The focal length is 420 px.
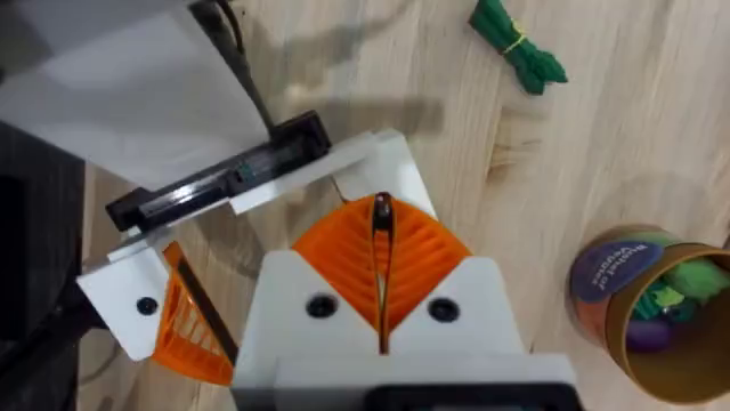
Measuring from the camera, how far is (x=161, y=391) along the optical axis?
1.359ft

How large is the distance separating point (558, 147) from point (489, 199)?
0.272ft

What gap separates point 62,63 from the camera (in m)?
0.10

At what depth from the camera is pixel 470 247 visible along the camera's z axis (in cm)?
41.5

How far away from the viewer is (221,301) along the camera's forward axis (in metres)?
0.40

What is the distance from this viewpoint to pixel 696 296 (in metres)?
0.36

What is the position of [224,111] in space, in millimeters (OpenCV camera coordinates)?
(-52, -32, 149)

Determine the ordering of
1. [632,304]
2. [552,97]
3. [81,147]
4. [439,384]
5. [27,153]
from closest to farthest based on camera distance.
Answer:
1. [439,384]
2. [81,147]
3. [632,304]
4. [552,97]
5. [27,153]

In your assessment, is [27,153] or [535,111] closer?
[535,111]

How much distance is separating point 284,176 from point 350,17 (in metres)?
0.23

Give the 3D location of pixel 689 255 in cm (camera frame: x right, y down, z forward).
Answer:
(25.2, 4.4, 32.7)

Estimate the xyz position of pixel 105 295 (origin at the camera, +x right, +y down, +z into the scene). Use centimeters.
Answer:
(-12.7, 4.6, 20.0)

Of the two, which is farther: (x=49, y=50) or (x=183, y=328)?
(x=183, y=328)

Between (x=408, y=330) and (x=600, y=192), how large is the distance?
1.206 feet

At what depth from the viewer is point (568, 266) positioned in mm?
431

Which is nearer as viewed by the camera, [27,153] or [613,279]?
[613,279]

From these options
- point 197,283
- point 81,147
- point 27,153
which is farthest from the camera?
point 27,153

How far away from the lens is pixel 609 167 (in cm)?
41.5

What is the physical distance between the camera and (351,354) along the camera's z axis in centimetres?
12.2

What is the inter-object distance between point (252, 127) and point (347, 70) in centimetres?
22.1

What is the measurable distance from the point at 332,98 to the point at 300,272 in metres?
0.25

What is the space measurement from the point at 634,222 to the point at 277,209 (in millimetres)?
362

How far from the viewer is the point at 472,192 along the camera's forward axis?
40.4cm
